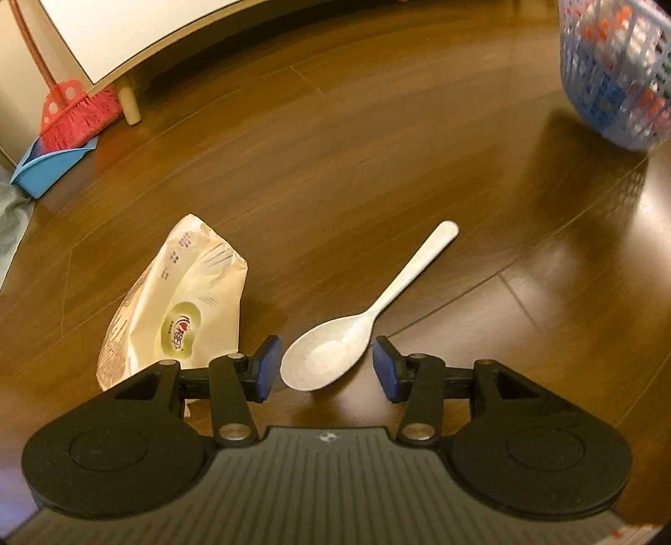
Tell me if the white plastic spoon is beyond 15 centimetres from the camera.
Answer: yes
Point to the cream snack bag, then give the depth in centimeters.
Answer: x=180, y=310, 16.6 centimetres
